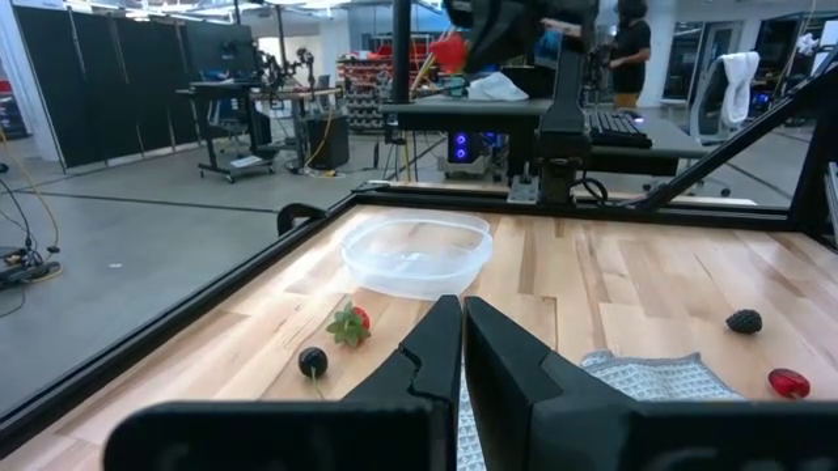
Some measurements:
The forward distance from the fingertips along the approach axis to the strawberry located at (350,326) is 24.9 centimeters.
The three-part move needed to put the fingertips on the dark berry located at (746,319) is 30.3 centimeters right, 15.6 centimeters down and 26.0 centimeters forward.
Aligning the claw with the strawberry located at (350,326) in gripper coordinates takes 7.9 centimeters left and 15.7 centimeters down.
